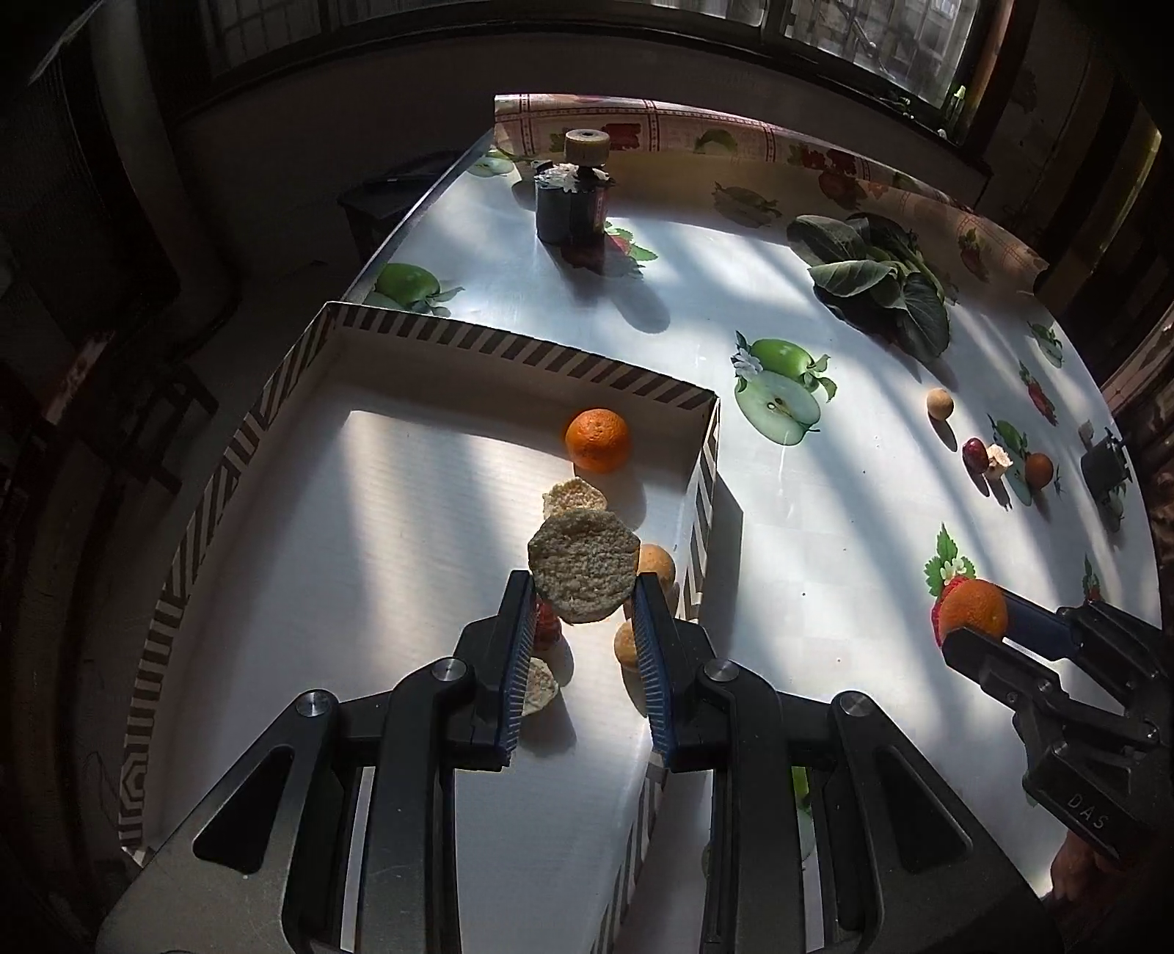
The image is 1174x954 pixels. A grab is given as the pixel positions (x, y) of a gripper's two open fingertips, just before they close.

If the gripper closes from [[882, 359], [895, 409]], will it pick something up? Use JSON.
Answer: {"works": false, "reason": "misses"}

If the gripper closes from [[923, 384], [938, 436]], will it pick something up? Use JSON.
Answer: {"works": true}

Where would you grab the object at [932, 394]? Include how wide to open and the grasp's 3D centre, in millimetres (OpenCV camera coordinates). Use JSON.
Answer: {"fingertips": [[914, 406], [953, 416]], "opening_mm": 50, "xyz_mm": [274, -53, 269]}

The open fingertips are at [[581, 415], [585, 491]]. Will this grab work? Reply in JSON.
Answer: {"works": true}

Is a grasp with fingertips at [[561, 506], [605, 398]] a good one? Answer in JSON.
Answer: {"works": false, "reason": "blocked"}

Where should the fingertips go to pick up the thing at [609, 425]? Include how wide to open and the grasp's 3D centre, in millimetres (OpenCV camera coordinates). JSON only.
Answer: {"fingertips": [[544, 436], [645, 467]], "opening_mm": 53, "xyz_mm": [7, -14, 226]}

